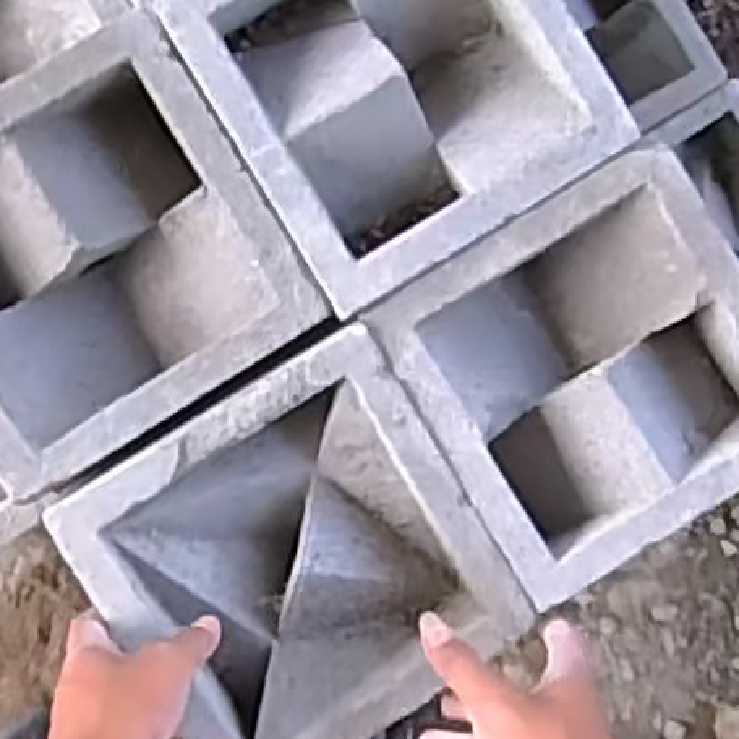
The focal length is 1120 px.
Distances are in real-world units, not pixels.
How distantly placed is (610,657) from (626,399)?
68.6cm

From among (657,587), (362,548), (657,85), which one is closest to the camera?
(362,548)

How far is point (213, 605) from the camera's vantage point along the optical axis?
650 mm

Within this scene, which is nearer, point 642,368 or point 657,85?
point 642,368

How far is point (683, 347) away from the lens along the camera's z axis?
26.87 inches

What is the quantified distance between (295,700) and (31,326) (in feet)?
0.853

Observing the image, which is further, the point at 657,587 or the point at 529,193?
the point at 657,587

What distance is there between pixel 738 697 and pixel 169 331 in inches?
33.57

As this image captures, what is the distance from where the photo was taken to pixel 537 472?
67.6 cm

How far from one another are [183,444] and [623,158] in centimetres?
29.0

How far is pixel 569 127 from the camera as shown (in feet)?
2.034

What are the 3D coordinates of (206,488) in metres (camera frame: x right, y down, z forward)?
(-0.092, 0.067, 0.645)

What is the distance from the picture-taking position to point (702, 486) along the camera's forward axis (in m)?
0.636

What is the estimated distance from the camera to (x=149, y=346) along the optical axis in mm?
670

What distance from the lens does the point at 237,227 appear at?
61.5 cm

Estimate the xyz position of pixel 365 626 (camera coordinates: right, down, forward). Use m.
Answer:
(-0.002, 0.150, 0.671)

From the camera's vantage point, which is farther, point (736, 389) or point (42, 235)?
point (736, 389)

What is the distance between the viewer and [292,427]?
65.8 cm

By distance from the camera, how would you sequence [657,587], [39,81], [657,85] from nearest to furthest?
[39,81]
[657,85]
[657,587]

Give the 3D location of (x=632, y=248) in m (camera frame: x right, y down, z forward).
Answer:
(0.153, -0.070, 0.647)

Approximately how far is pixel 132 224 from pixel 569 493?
0.299m

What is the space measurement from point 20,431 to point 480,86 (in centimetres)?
32.8

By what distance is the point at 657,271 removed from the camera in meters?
0.645
